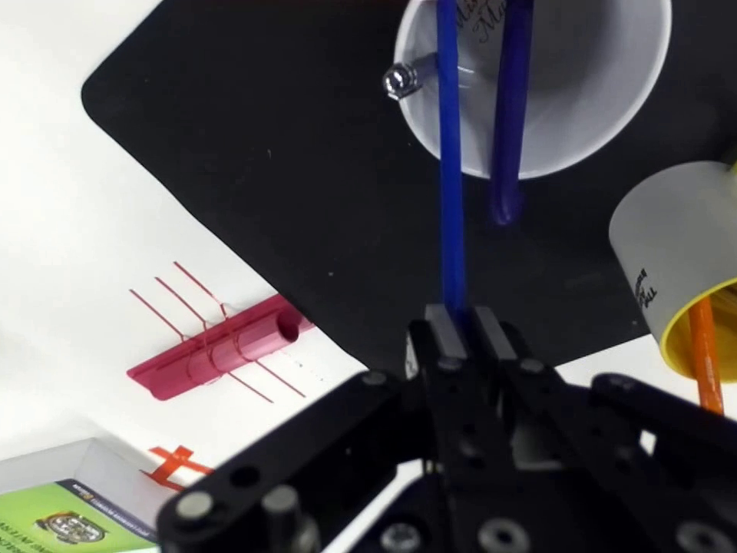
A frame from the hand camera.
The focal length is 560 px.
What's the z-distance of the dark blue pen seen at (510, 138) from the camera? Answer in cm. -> 20.5
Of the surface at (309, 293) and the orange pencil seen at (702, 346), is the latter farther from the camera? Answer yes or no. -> no
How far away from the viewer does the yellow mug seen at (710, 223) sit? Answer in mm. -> 267
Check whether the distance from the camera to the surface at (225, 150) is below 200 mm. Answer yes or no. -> no
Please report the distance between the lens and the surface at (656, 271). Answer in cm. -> 27.8
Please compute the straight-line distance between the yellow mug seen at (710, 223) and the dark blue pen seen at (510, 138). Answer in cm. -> 12.9
